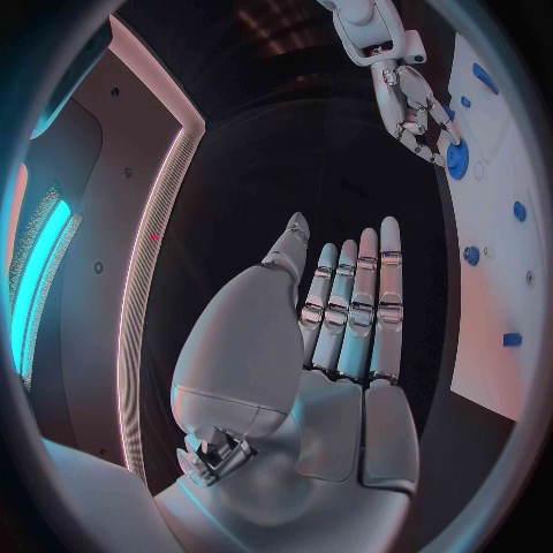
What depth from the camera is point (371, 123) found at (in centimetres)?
44.6

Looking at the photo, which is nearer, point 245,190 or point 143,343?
point 245,190

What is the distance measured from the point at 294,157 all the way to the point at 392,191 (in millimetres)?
377

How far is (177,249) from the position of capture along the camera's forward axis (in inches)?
33.85

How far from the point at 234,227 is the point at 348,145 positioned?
1.680 ft

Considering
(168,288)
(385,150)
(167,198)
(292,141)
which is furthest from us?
(167,198)

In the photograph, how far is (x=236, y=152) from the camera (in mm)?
761

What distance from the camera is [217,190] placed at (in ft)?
2.520

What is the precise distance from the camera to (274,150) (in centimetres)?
61.6

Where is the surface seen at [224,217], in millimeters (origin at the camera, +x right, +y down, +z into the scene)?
(-247, -221, 682)

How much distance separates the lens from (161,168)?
100.2cm

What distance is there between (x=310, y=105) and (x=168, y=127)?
1.294 m

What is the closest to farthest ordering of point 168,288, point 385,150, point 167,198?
point 385,150 < point 168,288 < point 167,198

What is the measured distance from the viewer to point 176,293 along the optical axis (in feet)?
2.505

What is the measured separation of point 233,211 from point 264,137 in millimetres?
353

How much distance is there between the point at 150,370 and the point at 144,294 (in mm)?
465

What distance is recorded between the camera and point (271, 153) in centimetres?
62.2

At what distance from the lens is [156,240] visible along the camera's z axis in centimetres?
101.7

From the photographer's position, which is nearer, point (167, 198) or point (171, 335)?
point (171, 335)

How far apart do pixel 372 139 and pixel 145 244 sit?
57.69 inches

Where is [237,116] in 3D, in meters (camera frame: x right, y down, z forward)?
(-0.287, -0.922, 0.889)

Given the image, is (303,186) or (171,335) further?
(171,335)

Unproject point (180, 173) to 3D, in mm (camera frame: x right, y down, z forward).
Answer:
(-870, -741, 1132)
